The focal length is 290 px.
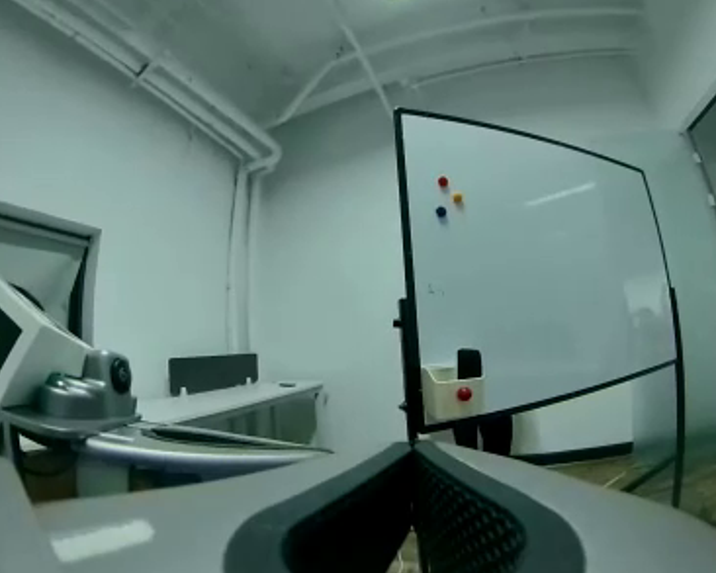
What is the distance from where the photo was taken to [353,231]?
8.119ft

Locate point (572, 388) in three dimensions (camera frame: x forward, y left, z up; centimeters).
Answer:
(70.5, -63.1, -30.7)

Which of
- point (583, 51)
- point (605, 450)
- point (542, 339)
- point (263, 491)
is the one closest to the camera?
point (263, 491)

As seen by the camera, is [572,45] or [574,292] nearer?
[574,292]

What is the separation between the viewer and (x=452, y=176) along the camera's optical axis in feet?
2.57

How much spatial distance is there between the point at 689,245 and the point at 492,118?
1810mm

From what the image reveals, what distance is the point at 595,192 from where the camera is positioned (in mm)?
861

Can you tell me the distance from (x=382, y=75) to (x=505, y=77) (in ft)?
3.58

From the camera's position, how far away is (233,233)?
2553mm

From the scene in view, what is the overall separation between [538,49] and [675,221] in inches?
72.05

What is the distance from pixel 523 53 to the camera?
6.269ft

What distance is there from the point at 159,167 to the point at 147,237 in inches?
20.64

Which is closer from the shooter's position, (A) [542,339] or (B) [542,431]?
(A) [542,339]

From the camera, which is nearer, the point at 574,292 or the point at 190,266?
the point at 574,292

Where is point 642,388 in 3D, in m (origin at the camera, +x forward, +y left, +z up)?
(1.233, -1.716, -0.626)

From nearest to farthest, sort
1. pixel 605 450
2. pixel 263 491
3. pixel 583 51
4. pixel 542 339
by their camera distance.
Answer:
1. pixel 263 491
2. pixel 542 339
3. pixel 605 450
4. pixel 583 51

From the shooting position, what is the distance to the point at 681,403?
2.416ft

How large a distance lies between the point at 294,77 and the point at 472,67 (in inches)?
65.35

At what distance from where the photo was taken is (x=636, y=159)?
4.795 ft

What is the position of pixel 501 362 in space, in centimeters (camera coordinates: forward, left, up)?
(69.7, -37.3, -20.2)

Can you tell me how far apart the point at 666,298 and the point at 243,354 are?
273.1cm

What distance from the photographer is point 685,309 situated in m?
1.20

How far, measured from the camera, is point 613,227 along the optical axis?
844mm
